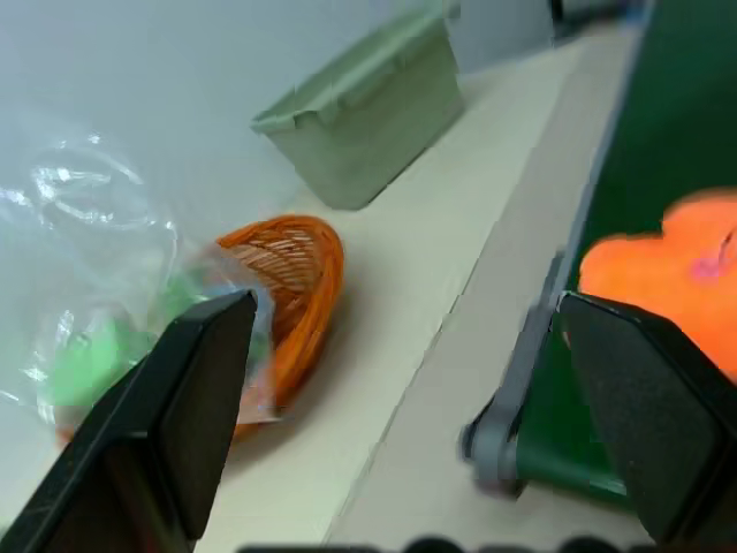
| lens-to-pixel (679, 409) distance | 0.066 meters |
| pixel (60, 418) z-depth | 0.320 meters |
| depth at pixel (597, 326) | 0.089 meters |
